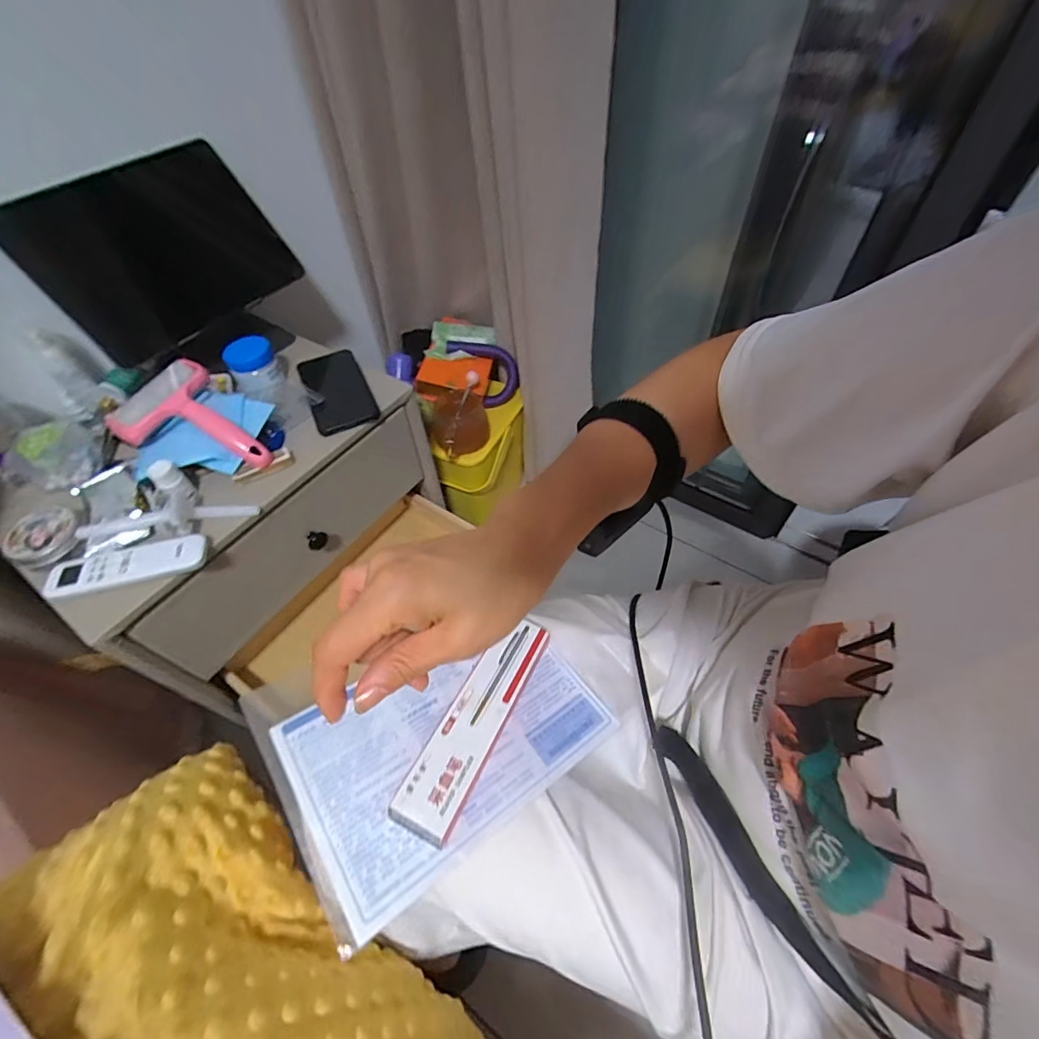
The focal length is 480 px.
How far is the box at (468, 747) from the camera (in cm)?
33.9
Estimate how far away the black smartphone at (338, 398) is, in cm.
64.0
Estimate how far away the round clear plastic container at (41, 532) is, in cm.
49.2
